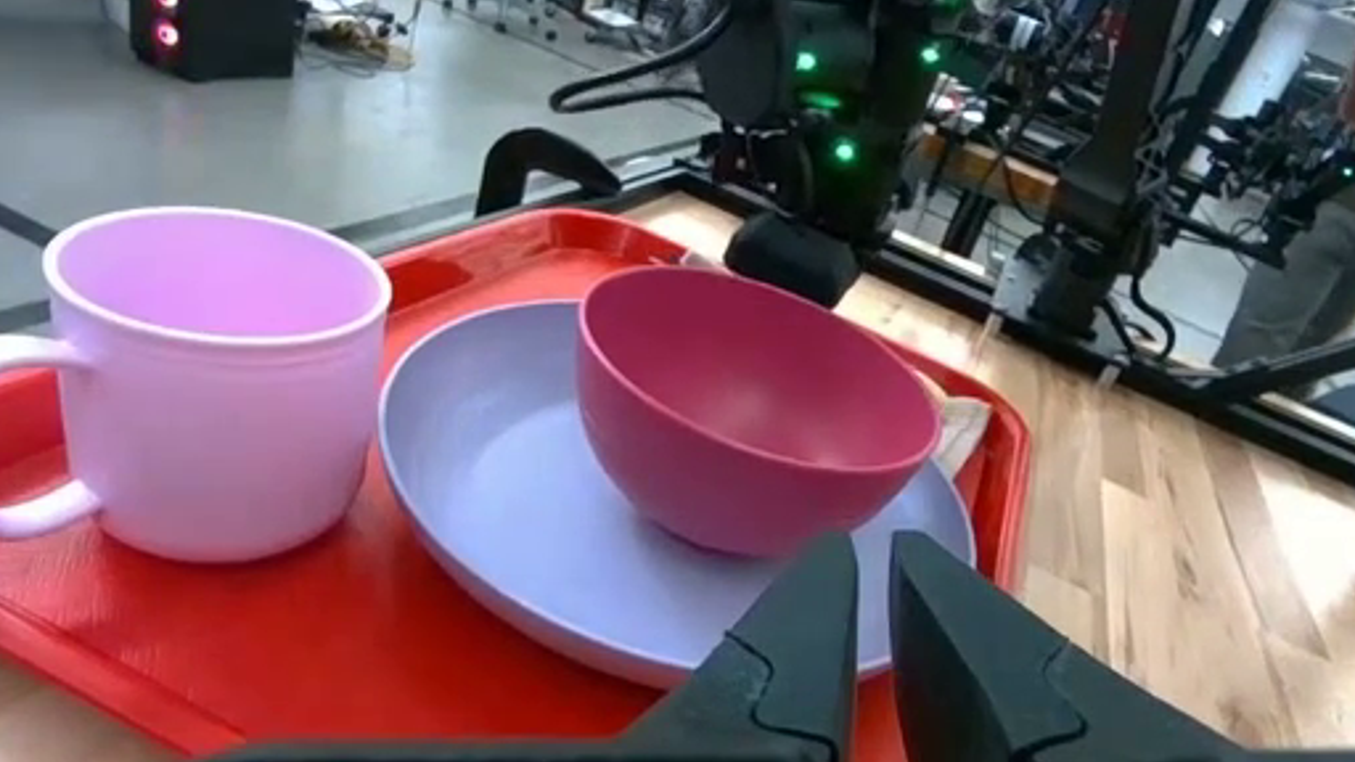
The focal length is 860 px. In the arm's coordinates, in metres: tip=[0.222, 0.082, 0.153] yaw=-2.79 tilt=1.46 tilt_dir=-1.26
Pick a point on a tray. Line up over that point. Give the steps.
Tray: at (268, 646)
Spot straight below the gripper: below the picture
Gap right in the picture ≈ -0.133 m
Gap up in the picture ≈ 0.114 m
Picture right, in the arm's axes = (cos(yaw), sin(yaw)) = (cos(-2.79), sin(-2.79)) = (-0.939, -0.344)
Picture up, in the arm's axes = (-sin(yaw), cos(yaw)) = (0.344, -0.939)
Move = gap right × picture right + gap up × picture up = -0.133 × (-0.939, -0.344) + 0.114 × (0.344, -0.939) = (0.164, -0.061) m
New position = tip + move = (0.222, 0.082) + (0.164, -0.061) = (0.386, 0.021) m
Distance to move = √(0.164² + (-0.061)²) = 0.175 m
Already lined up (within 0.02 m)? 0.175 ≥ 0.02, so no
